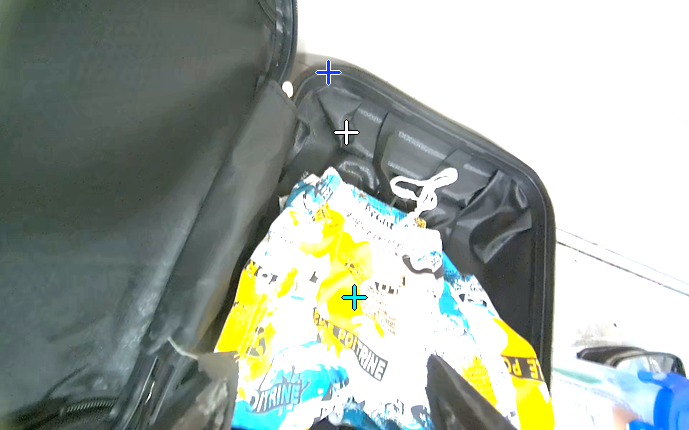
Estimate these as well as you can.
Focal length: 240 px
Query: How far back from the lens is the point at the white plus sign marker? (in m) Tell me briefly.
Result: About 0.281 m from the camera.
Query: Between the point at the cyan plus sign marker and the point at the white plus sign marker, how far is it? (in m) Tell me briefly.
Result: Around 0.174 m, point to point.
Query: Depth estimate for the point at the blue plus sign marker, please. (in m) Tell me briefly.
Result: It's roughly 0.246 m from the lens.
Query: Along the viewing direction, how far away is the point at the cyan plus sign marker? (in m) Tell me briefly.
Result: It's 0.233 m away.
